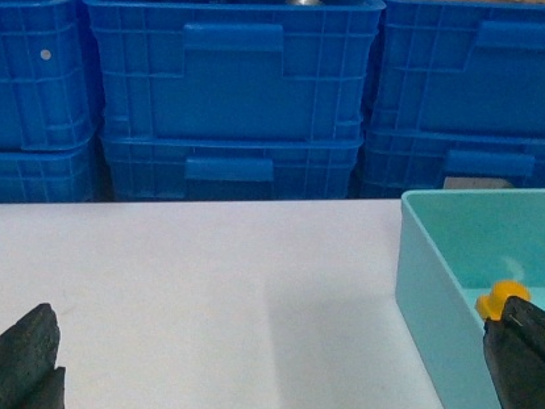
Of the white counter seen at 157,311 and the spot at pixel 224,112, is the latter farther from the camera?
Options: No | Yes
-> Yes
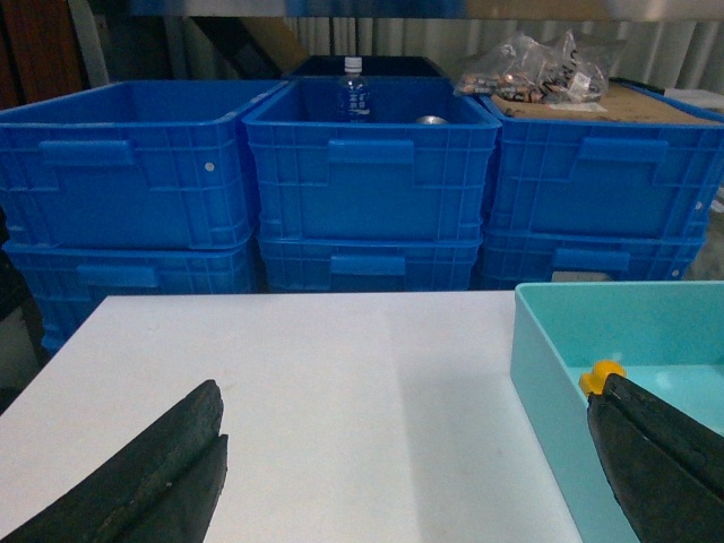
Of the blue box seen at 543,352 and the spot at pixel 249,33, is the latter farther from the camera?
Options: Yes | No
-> Yes
